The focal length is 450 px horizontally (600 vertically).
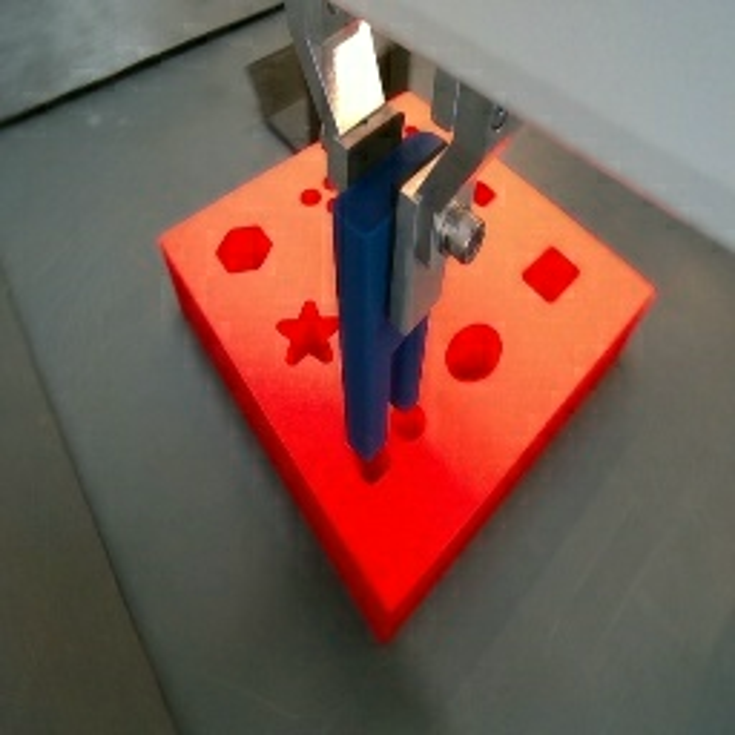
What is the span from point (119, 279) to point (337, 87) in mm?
285

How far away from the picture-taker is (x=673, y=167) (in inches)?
2.40

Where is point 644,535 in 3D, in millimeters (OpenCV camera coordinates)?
(166, 72, 258)

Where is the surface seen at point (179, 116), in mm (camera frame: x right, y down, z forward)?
(-179, -191, 446)

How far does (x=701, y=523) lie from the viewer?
26.2cm

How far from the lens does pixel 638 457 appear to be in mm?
281

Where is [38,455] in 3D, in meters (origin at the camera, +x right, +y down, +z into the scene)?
(-0.180, 0.036, 0.251)

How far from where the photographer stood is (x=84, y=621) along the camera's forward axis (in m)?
0.21

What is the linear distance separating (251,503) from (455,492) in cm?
12.0

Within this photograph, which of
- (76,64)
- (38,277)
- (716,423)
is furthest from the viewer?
(76,64)

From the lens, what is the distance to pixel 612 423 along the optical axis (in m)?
0.29

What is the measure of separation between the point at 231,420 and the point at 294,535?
0.07m

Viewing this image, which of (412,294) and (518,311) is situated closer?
(412,294)

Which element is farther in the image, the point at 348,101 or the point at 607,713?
the point at 607,713

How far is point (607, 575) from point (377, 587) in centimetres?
14.1

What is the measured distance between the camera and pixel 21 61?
0.45 metres

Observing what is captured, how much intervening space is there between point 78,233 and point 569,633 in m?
0.41

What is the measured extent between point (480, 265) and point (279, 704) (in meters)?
0.22

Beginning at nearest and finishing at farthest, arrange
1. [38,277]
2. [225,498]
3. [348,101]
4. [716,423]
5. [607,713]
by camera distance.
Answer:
[348,101] < [607,713] < [225,498] < [716,423] < [38,277]

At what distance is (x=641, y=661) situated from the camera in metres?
0.23

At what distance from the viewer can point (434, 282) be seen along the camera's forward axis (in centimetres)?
13.9

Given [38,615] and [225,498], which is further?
[225,498]

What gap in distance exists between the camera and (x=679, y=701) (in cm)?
22.0
